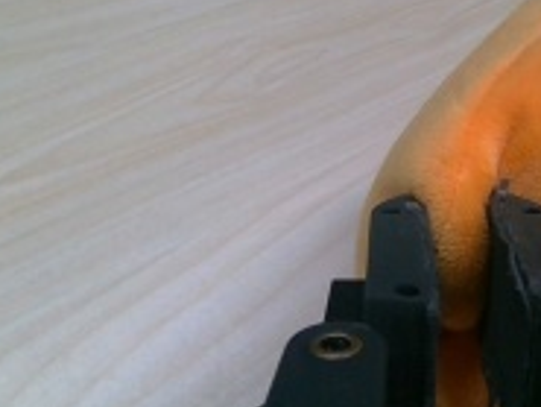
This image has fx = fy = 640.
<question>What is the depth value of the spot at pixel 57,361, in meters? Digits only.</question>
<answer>0.184</answer>
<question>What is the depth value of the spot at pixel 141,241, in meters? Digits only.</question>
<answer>0.211</answer>
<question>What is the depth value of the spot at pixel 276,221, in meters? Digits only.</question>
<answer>0.216</answer>
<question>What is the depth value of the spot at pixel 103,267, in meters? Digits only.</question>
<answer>0.204</answer>
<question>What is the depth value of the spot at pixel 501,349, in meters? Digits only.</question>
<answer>0.082</answer>
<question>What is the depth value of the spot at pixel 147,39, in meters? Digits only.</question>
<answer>0.279</answer>
